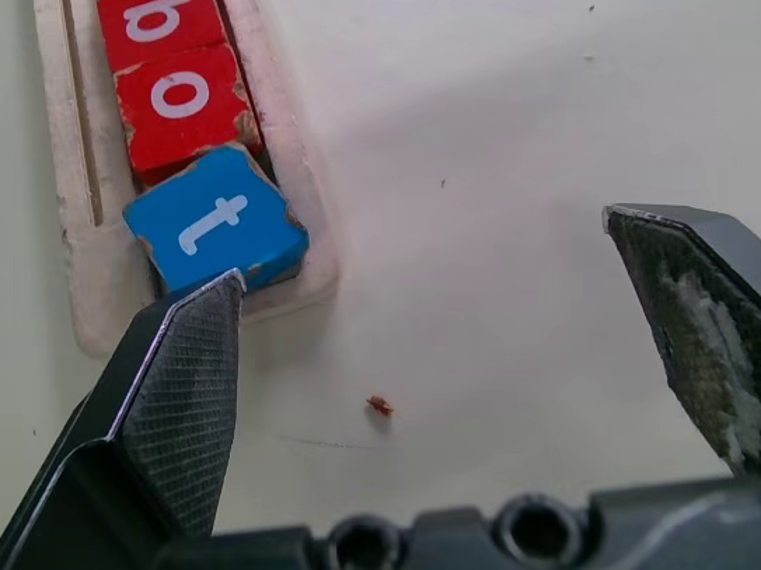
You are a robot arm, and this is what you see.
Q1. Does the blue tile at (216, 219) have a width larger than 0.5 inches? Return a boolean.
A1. true

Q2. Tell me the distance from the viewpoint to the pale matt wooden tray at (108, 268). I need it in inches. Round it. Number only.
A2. 5

